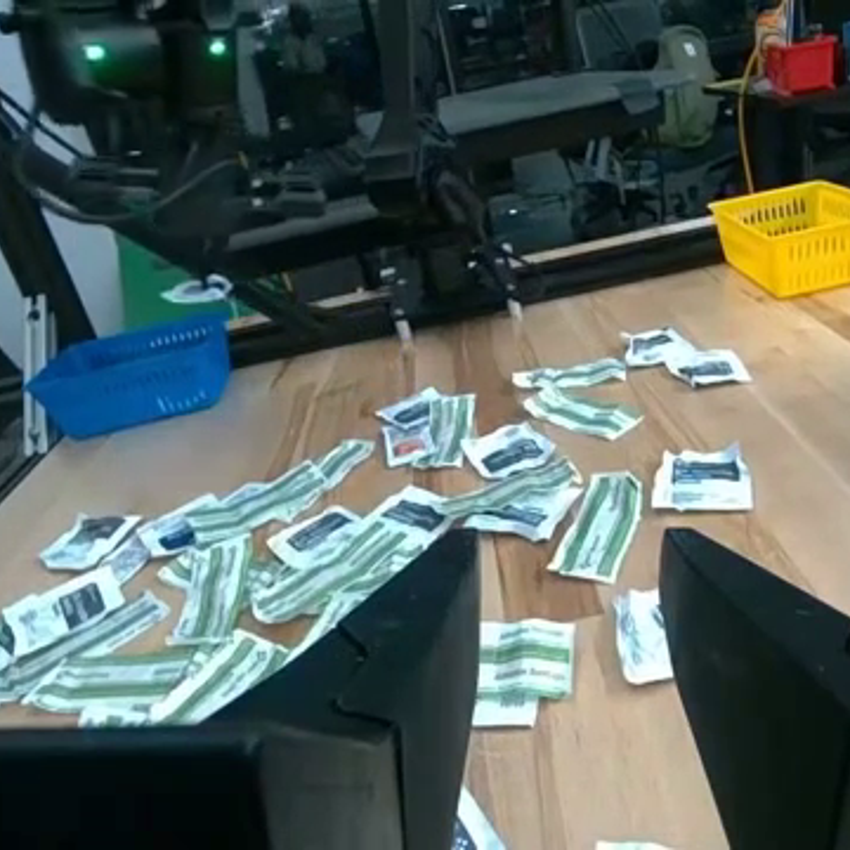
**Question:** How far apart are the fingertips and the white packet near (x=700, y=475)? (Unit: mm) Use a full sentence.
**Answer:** Distance from the claw tips to the white packet near (x=700, y=475) is estimated at 318 mm.

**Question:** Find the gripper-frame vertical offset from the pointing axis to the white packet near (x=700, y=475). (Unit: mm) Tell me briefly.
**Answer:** Move 113 mm down.

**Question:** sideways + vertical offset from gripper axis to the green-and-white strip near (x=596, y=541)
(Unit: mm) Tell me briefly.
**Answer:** Move 34 mm to the right and 130 mm down.

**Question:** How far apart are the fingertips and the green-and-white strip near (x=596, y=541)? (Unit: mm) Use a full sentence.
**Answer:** Distance from the claw tips to the green-and-white strip near (x=596, y=541) is estimated at 274 mm.

